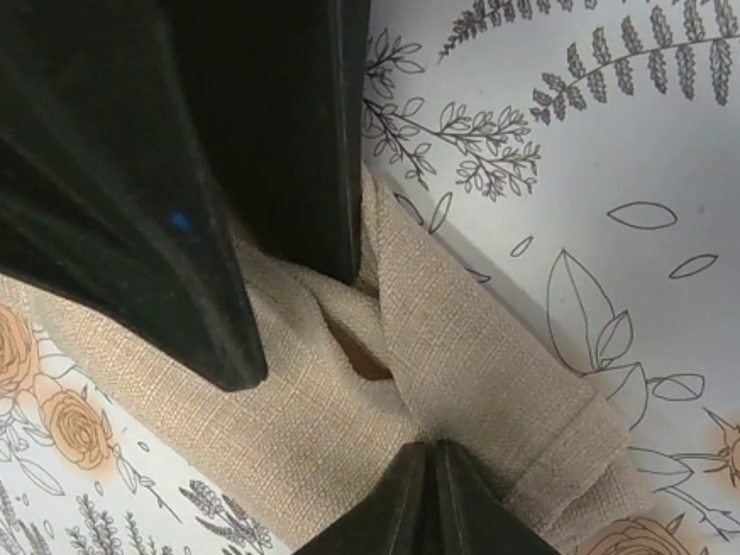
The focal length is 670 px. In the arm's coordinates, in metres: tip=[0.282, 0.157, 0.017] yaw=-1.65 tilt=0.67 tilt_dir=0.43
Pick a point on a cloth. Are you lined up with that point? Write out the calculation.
Cloth: pixel (407, 356)
Where the gripper would land if lowered vertically: (433, 458)
Error right in the picture ≈ -0.002 m
Error up in the picture ≈ 0.026 m
Picture right, in the arm's axes = (cos(yaw), sin(yaw)) = (cos(-1.65), sin(-1.65)) = (-0.079, -0.997)
Picture up, in the arm's axes = (-sin(yaw), cos(yaw)) = (0.997, -0.079)
Move = error right * picture right + error up * picture up = -0.002 * (-0.079, -0.997) + 0.026 * (0.997, -0.079) = (0.026, 0.000) m
Goal = tip + move = (0.282, 0.157) + (0.026, 0.000) = (0.308, 0.157) m
Distance to move = sqrt(0.026^2 + 0.000^2) = 0.026 m
Lined up (within 0.02 m)? 0.026 >= 0.02, so no
